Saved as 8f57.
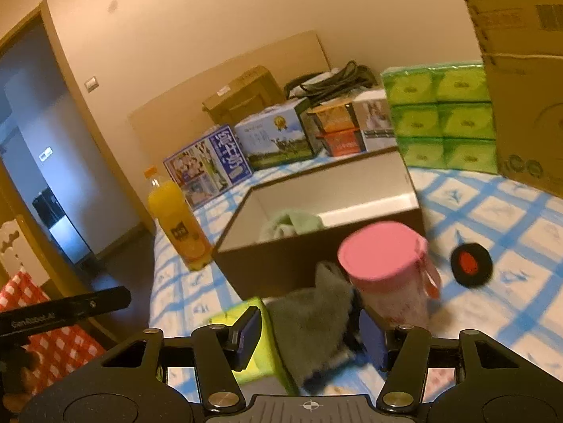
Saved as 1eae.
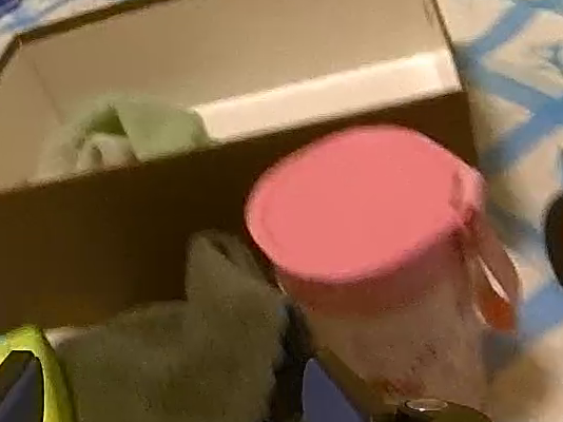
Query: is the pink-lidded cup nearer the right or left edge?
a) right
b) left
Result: a
